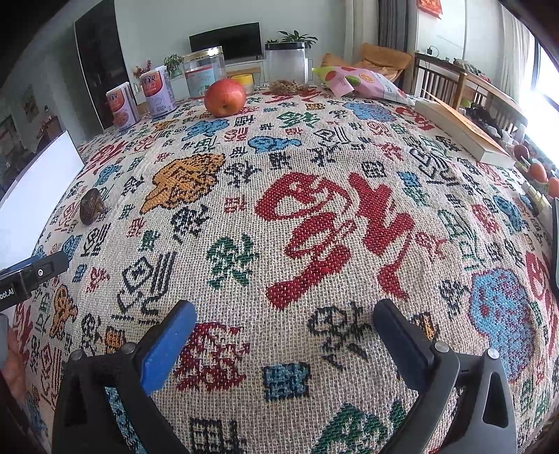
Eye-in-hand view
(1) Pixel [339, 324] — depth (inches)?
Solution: It's 4.3 inches away.
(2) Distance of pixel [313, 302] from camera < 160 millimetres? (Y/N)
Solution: Y
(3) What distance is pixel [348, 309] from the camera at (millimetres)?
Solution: Around 112 millimetres.
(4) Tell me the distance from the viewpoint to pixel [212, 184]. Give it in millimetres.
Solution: Estimated at 186 millimetres.
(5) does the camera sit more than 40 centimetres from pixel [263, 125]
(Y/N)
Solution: N
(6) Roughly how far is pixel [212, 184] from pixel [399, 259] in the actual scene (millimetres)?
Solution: Roughly 166 millimetres in a straight line.
